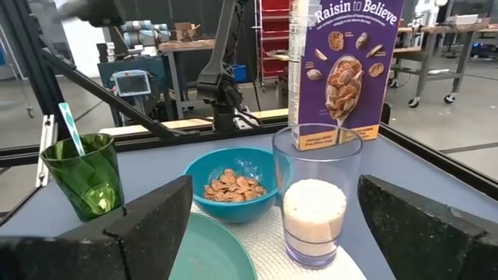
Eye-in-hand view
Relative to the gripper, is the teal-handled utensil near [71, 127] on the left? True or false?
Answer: True.
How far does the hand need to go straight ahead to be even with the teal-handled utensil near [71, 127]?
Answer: 9.6 inches along the approach axis.
